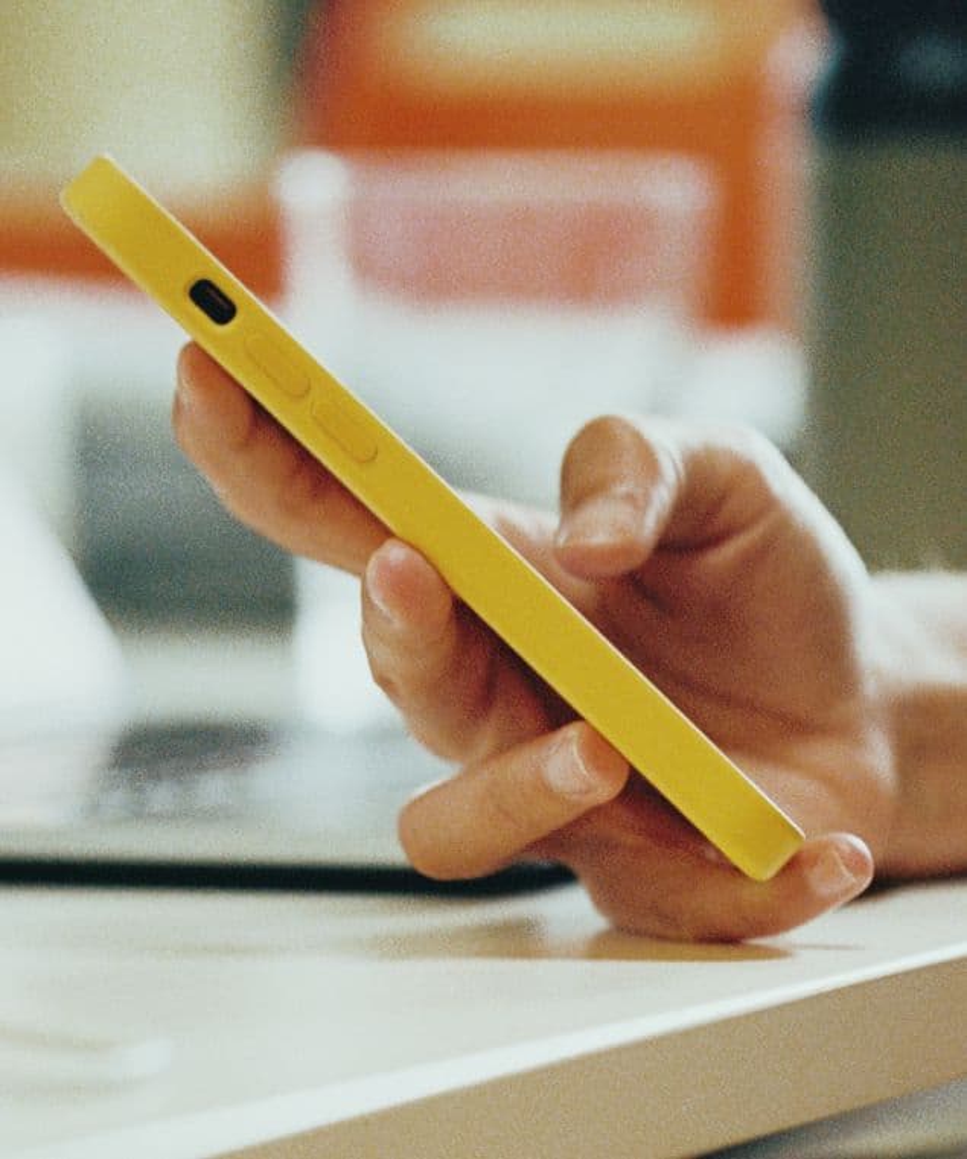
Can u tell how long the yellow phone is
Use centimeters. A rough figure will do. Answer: I'd put the yellow phone at 15 centimeters.
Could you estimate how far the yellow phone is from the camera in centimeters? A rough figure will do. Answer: It's about 45 centimeters away.
